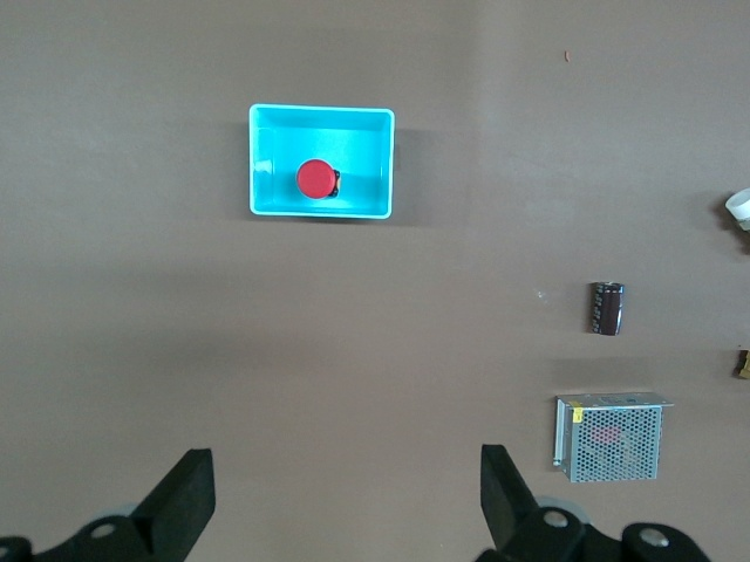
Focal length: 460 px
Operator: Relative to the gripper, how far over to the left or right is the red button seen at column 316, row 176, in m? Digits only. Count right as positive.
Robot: -0.051
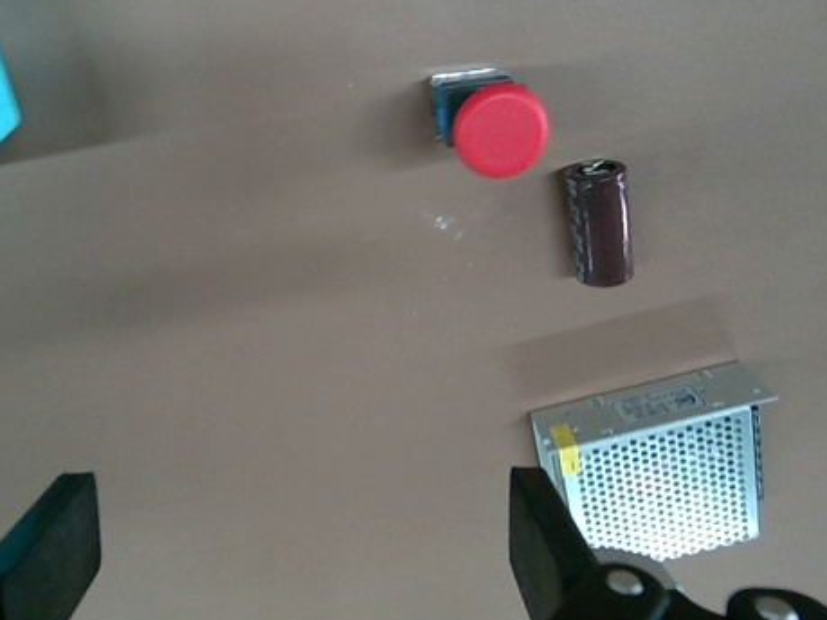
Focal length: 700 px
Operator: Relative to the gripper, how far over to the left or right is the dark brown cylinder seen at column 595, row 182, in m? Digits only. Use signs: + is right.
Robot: +0.131
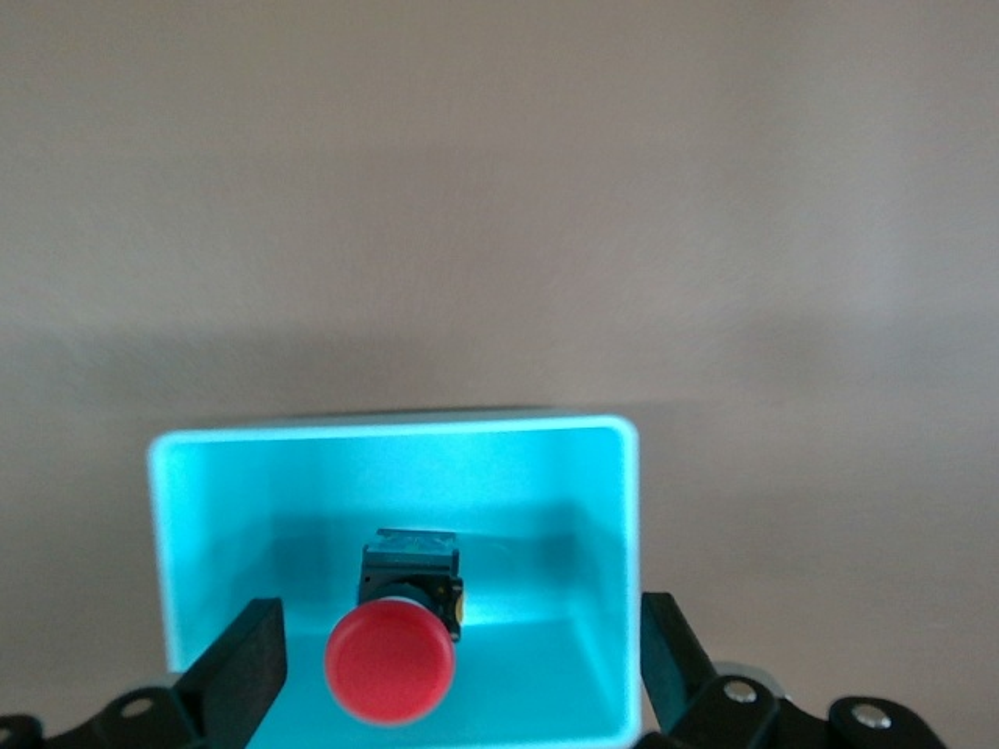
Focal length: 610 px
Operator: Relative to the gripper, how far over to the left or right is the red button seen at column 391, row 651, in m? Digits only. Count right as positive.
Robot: -0.023
